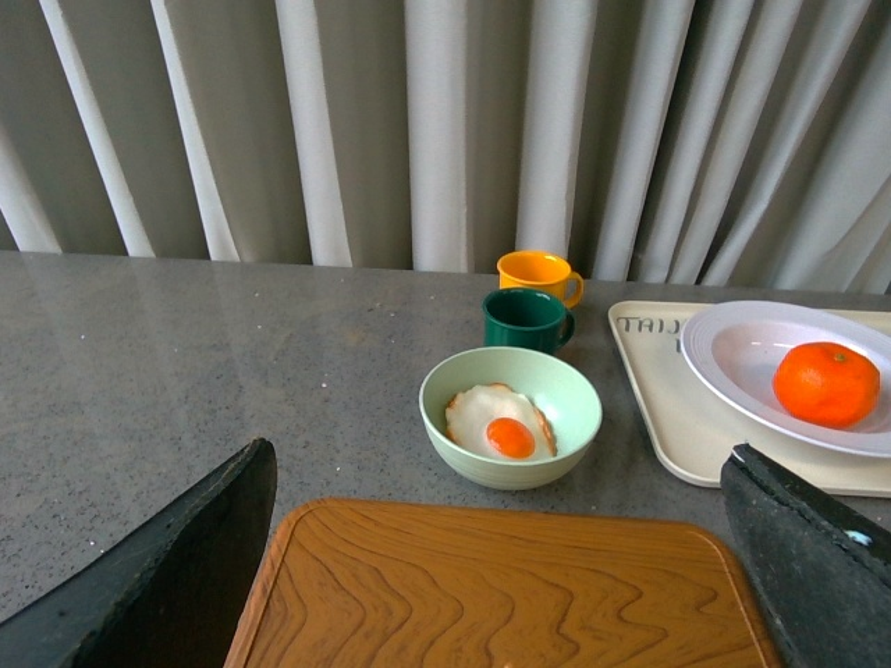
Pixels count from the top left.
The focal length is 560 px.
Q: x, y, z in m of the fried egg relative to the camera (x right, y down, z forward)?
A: (0.037, 0.060, 0.423)
